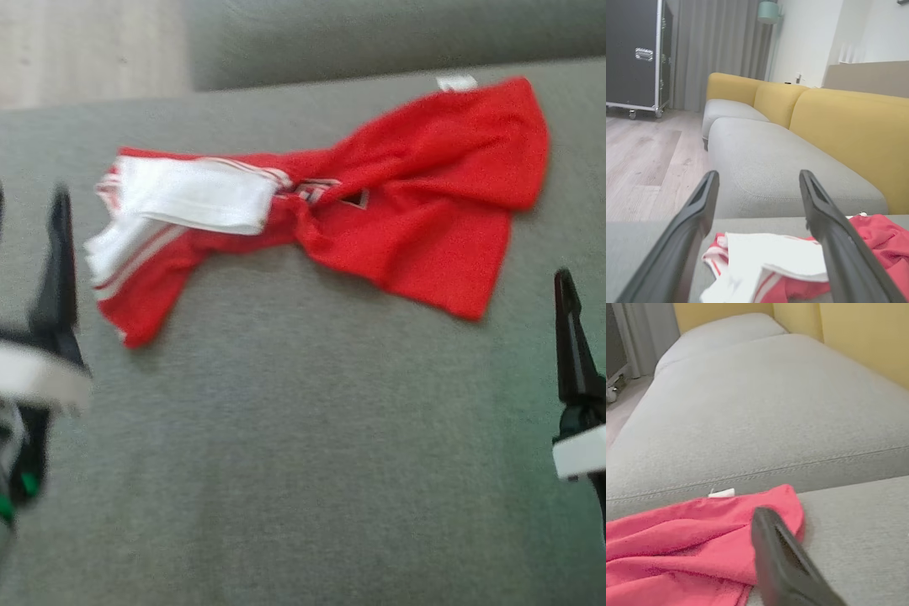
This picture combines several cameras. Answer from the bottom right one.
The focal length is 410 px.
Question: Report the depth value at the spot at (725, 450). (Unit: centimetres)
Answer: 60.7 centimetres

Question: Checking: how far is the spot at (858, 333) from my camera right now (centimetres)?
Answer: 110.9 centimetres

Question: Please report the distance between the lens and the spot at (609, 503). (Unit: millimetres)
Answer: 577 millimetres

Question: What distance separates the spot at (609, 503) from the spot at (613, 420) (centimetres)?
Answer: 188.1 centimetres

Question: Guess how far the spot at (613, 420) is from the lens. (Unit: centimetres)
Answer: 233.2 centimetres

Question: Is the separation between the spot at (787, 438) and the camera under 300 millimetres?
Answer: Nope

